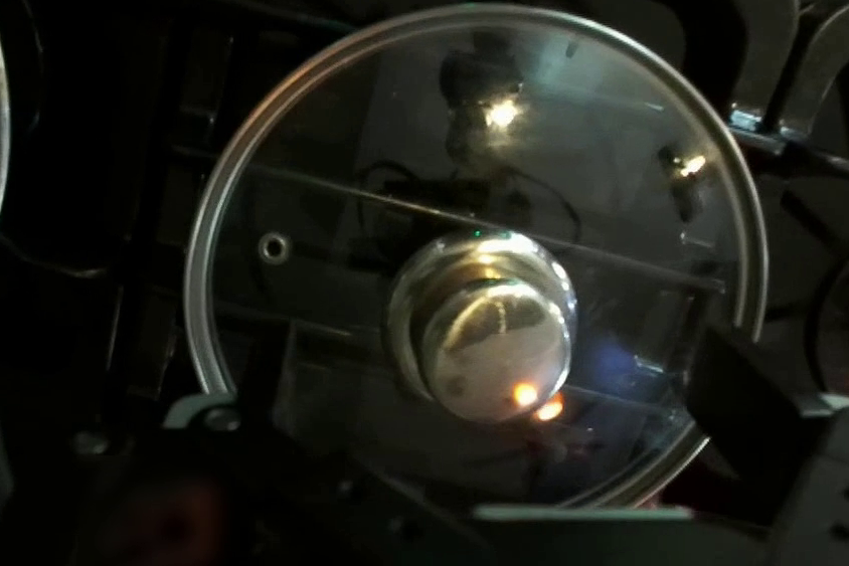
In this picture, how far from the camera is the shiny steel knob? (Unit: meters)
Around 0.203m.
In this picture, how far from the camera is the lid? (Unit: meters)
Around 0.236m.
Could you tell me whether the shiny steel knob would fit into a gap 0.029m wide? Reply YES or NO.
NO
